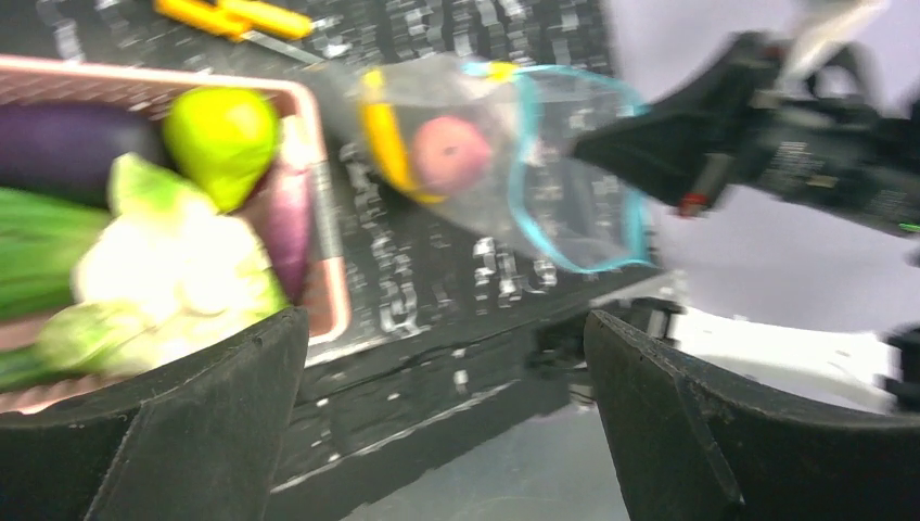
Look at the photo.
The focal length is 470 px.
How close are the fingertips to the green pear, distance-wise?
10 inches.
How close are the fingertips to the pink basket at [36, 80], distance-wise?
13 inches.
How close are the fingertips to the dark eggplant at [65, 138], distance-wise?
12 inches.
